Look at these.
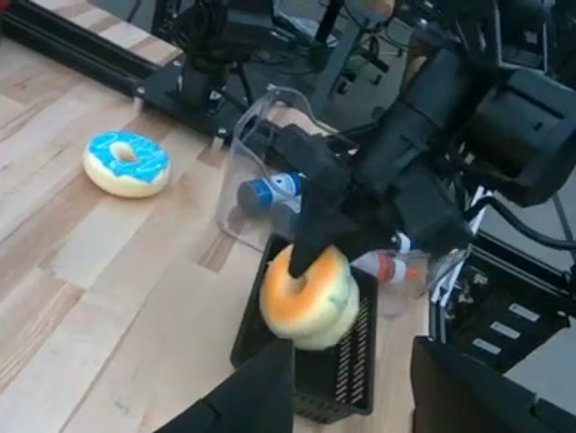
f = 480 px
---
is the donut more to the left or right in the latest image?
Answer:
Left
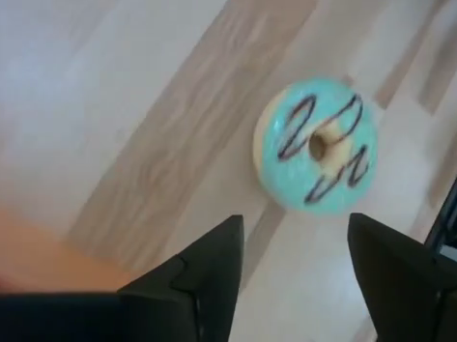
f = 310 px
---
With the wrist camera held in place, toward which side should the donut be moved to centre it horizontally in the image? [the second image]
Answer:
Left
